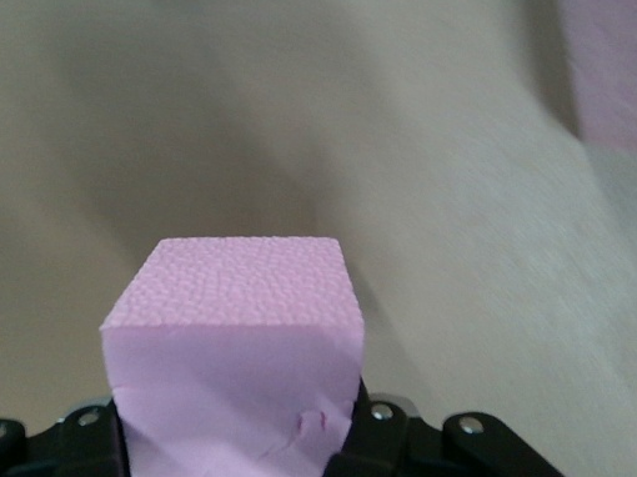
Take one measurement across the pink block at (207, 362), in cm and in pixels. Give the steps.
Actual size ≈ 6.0 cm
Edges: (105, 362), (360, 362)
Size in pixels = 360 - 105 = 255 px
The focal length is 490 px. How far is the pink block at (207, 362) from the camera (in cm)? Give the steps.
Depth = focal length × actual size / size in pixels = 490 × 6.0 / 255 = 11.5 cm
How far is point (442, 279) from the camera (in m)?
0.193
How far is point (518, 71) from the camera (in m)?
0.176
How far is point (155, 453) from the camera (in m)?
0.121
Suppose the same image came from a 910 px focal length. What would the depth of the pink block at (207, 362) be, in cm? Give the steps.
Depth = focal length × actual size / size in pixels = 910 × 6.0 / 255 = 21.4 cm
